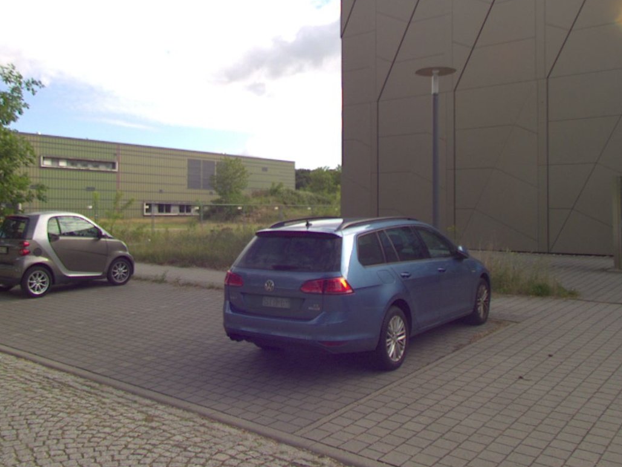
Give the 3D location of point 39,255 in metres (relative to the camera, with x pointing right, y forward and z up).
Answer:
(-5.03, 10.80, -0.41)

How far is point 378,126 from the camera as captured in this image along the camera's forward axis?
20.9 meters

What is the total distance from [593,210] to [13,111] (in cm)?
1520

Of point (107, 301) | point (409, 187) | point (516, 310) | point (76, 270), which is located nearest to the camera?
point (516, 310)

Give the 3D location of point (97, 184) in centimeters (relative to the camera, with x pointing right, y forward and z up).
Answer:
(-2714, 7413, 598)

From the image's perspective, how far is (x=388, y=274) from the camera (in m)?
6.11

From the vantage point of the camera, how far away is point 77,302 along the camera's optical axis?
1035 centimetres

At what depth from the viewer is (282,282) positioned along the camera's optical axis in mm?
5689

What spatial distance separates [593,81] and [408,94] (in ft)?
17.9

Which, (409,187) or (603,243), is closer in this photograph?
(603,243)

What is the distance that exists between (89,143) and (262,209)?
23.4m

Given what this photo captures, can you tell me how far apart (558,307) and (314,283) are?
530cm

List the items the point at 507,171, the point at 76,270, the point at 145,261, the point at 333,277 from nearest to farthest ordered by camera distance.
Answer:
the point at 333,277, the point at 76,270, the point at 145,261, the point at 507,171

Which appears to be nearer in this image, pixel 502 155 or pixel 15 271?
pixel 15 271

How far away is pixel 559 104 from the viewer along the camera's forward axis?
1754 cm

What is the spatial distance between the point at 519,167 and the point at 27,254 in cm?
1371

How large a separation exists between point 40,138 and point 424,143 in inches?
2362

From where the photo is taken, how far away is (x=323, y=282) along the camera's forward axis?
553 centimetres

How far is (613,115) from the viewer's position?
1676 cm

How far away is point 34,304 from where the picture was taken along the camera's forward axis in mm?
10235

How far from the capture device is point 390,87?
20.6 m

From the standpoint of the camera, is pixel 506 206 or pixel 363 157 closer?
pixel 506 206

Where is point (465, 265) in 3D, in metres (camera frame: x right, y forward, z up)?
(1.89, 7.75, -0.38)
